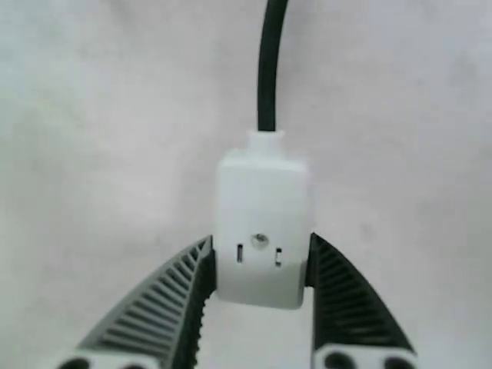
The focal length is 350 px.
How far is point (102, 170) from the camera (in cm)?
13.7
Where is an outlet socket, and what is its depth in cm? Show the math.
Position in the image: (261, 222)
Edge pixels: (260, 306), (265, 131)
Apparent size = √((265 − 260)² + (306 − 131)²) = 175 px
Physical size ≈ 5.4 cm
Distance from the camera = focal length × physical size / apparent size = 350 × 5.4 / 175 = 10.8 cm
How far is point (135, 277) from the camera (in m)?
0.157
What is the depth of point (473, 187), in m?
0.136
